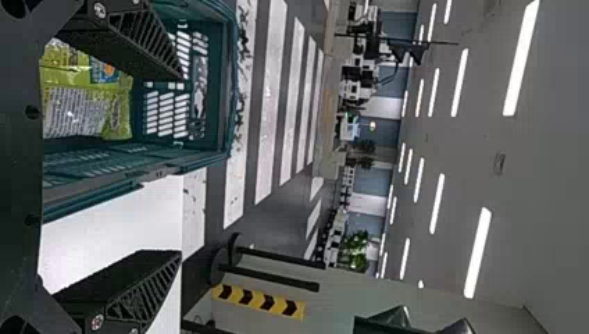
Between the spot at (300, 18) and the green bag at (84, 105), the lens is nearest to the green bag at (84, 105).
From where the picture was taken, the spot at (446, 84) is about 6.71 metres away.
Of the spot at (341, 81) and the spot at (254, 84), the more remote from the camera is the spot at (341, 81).
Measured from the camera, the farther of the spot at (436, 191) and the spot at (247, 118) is the spot at (436, 191).
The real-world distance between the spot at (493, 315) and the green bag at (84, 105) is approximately 3.25 metres.
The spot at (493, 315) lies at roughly 2.56 metres from the camera.
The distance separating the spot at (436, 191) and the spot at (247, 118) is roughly 5.02 metres.
